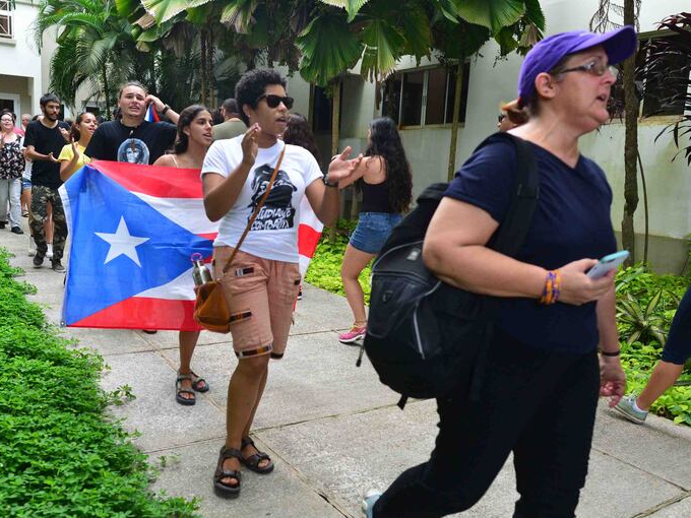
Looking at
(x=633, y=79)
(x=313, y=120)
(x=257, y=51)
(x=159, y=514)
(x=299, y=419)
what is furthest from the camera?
(x=313, y=120)

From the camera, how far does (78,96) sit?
23116 mm

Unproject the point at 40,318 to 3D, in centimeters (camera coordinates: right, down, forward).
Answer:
(-253, 49, 557)

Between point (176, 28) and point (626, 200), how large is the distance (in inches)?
355

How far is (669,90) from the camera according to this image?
8.33 metres

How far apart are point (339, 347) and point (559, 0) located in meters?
7.03

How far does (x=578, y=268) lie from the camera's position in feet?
5.89

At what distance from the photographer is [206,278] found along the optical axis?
3.30m

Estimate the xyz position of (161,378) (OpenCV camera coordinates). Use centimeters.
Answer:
(-124, 80, 454)

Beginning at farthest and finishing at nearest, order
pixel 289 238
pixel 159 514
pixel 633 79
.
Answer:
pixel 633 79 > pixel 289 238 > pixel 159 514

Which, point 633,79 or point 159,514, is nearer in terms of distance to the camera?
point 159,514

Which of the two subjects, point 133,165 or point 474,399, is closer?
point 474,399

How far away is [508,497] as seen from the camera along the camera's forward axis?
3179mm

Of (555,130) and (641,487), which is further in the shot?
(641,487)

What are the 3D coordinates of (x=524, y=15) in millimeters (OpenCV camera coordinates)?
(2521, -3421, 9529)

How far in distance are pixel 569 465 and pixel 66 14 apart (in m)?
17.1

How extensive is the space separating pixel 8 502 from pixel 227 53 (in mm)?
11273

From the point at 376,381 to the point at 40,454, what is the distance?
2.35 m

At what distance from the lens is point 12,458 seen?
9.93 feet

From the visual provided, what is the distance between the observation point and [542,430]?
205 centimetres

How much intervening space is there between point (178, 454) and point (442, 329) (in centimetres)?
210

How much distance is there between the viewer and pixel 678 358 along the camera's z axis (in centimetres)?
385

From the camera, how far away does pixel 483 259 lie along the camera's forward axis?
70.6 inches
